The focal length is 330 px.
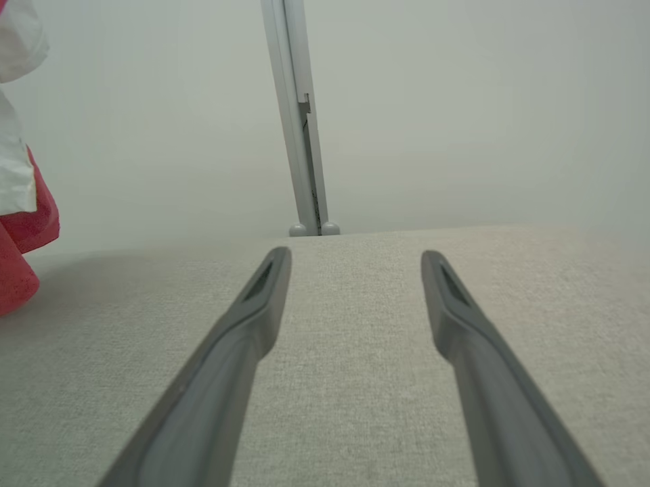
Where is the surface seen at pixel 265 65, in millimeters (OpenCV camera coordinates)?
(-102, -306, 576)

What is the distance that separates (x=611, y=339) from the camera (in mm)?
208

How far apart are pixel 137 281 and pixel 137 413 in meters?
0.174

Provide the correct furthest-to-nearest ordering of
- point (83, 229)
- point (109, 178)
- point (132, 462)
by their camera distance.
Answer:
point (83, 229) > point (109, 178) > point (132, 462)

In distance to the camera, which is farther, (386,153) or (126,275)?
(386,153)

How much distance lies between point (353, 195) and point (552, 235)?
1.275 ft

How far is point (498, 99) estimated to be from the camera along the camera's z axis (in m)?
0.542

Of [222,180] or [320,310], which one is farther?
[222,180]

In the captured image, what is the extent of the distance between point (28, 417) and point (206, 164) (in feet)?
1.739

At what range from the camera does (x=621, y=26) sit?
0.460 metres

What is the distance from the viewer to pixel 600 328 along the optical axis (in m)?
0.217

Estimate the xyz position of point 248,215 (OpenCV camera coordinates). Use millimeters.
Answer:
(-160, -60, 721)

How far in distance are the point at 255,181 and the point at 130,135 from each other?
9.83 inches

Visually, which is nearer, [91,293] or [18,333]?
[18,333]

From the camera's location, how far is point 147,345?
264mm

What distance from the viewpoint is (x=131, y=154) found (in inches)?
27.04

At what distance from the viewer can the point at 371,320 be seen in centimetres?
25.5

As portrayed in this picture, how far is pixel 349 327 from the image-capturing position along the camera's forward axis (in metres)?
0.250

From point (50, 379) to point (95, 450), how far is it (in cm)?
8.5

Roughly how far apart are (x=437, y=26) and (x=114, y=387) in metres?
0.612

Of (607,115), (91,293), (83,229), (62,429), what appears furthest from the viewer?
(83,229)

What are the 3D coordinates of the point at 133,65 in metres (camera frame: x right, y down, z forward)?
(-0.336, -0.313, 0.604)

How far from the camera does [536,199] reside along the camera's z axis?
615 mm
